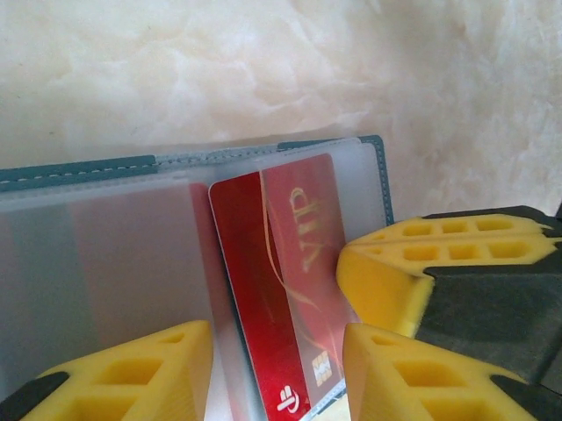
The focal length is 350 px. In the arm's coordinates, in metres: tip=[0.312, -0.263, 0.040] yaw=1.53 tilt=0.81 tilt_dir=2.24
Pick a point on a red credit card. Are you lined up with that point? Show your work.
Red credit card: pixel (277, 217)
Spot straight below the gripper: (247, 326)
Gap right in the image: about 0.011 m
Gap up in the image: about 0.033 m
Image right, in the arm's axes = (cos(yaw), sin(yaw)) = (cos(1.53), sin(1.53)) = (0.041, 0.999)
Image up, in the arm's axes = (-sin(yaw), cos(yaw)) = (-0.999, 0.041)
Move = gap right * image right + gap up * image up = 0.011 * (0.041, 0.999) + 0.033 * (-0.999, 0.041) = (-0.033, 0.012) m
Goal = tip + move = (0.312, -0.263) + (-0.033, 0.012) = (0.279, -0.251) m
Distance to move = sqrt((-0.033)^2 + 0.012^2) = 0.035 m
Lined up (within 0.02 m)? 0.035 >= 0.02, so no
